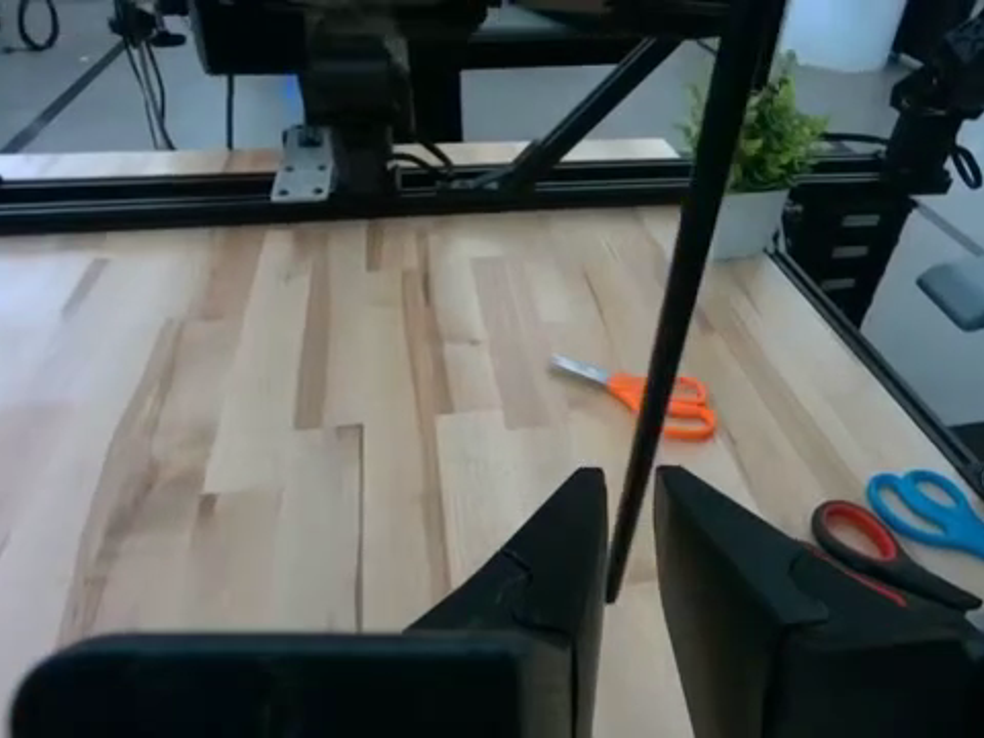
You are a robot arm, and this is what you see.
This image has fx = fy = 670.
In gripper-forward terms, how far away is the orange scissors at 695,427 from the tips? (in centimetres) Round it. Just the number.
30
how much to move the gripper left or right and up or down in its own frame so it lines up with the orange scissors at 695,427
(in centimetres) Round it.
right by 7, down by 13
